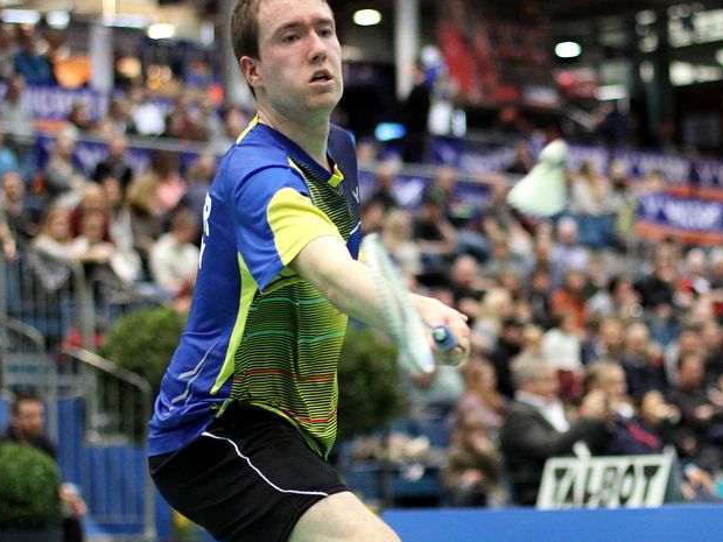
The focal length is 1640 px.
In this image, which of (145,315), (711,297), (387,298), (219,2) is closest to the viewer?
(387,298)

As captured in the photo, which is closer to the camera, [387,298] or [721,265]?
[387,298]

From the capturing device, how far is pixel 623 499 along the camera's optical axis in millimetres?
9518

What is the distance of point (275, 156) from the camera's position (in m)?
3.75

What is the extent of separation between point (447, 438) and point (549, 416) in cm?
359

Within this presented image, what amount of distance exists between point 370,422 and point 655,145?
21.6 m

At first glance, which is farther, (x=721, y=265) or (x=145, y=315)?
(x=721, y=265)

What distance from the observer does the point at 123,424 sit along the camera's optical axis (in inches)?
507

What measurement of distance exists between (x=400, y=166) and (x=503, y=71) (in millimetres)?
8201

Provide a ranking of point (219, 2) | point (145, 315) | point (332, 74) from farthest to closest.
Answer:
point (219, 2) > point (145, 315) > point (332, 74)

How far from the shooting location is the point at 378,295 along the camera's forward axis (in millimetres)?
3124

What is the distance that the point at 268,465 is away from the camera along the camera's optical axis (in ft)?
12.6

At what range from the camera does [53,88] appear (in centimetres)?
1916

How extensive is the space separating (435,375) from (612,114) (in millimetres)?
18000

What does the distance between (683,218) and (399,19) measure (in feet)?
19.1

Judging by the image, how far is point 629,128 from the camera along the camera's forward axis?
104 ft

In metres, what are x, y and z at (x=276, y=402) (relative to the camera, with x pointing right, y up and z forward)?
(-0.20, -0.32, 3.95)

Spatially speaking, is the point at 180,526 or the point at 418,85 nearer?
the point at 180,526

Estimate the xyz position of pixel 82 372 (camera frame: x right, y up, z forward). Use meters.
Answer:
(-2.20, -0.80, 12.88)

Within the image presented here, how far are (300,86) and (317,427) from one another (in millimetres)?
844

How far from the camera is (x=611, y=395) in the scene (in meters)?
11.7

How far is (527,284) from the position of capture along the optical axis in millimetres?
17881

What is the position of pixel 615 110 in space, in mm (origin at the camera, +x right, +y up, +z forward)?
(5247, 3329, 34050)
